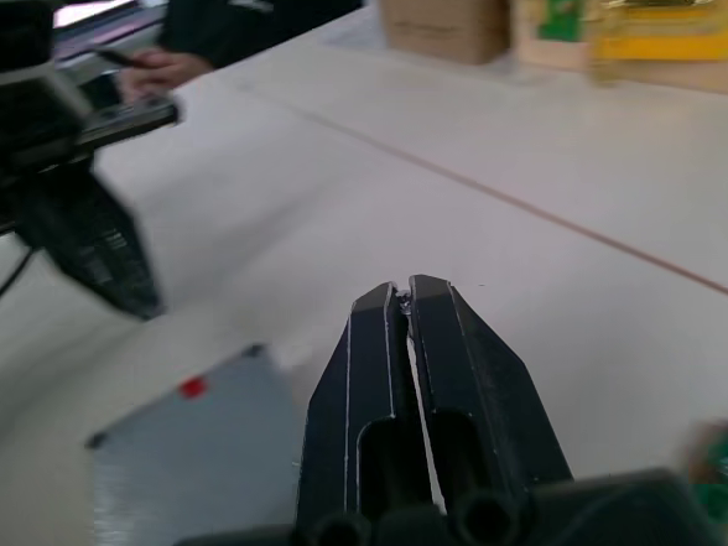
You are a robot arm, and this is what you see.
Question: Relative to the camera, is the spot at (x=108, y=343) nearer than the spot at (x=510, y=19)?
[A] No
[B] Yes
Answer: B

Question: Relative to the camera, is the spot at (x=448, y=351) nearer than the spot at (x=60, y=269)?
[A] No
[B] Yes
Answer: B

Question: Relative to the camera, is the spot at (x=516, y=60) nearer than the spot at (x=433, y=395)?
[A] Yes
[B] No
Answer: B

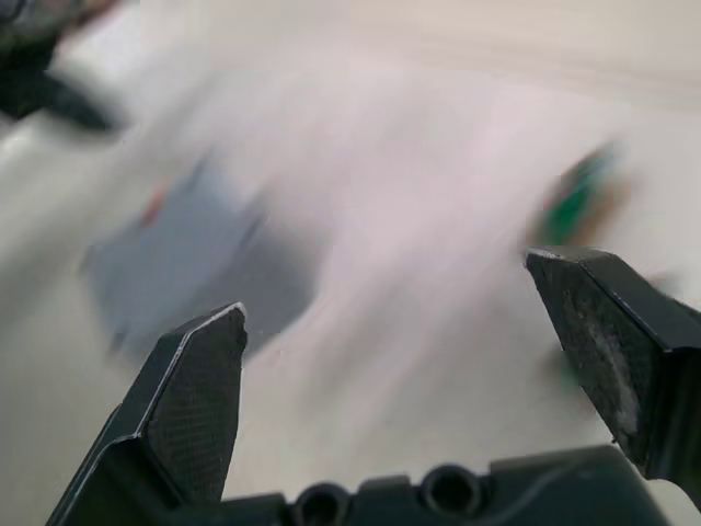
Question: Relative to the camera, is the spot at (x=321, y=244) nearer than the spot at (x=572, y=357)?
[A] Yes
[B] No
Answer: B

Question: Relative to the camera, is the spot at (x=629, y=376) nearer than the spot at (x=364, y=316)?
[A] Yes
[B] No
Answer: A

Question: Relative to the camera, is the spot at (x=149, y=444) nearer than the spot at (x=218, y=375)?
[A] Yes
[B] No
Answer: A

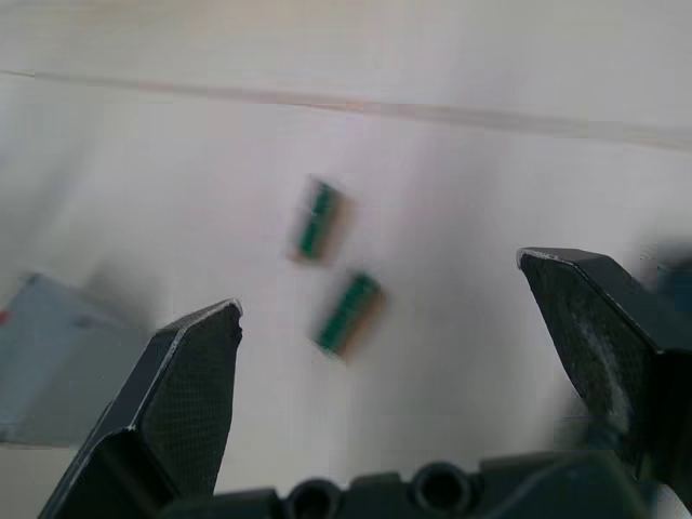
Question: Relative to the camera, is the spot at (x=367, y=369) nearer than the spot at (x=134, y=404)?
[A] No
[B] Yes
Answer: A

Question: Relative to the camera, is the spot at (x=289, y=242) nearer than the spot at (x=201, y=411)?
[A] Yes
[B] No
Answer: B

